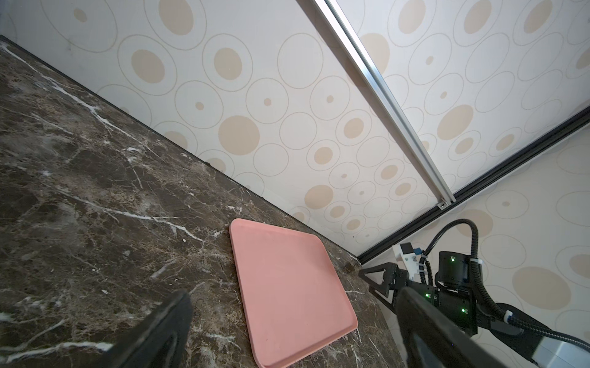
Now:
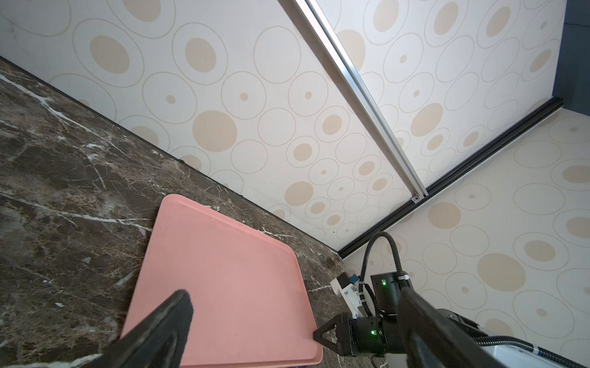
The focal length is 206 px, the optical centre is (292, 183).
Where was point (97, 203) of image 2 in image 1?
[135, 201]
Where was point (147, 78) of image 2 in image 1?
[179, 87]
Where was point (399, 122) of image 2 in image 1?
[425, 125]
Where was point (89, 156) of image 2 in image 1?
[129, 159]
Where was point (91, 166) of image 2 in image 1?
[130, 167]
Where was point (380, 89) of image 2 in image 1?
[404, 91]
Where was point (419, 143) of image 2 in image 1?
[446, 147]
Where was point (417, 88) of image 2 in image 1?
[444, 90]
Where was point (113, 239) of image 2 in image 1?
[148, 235]
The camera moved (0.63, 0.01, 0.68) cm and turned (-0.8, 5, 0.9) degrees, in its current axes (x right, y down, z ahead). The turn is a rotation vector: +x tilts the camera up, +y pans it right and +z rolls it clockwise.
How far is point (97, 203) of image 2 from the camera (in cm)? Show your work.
Match in image 1: (135, 201)
Lens distortion: small
With the camera's turn undone = (135, 201) rotated by (0.8, -5, -0.9) degrees = (105, 202)
Shift in x = 105 − 97 = 8 px, too small to triangulate
Depth by eye ≈ 30.2 cm
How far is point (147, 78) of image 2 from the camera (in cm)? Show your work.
Match in image 1: (179, 87)
Lens distortion: small, but non-square pixels can throw off triangulation
Depth by eye ≈ 41.9 cm
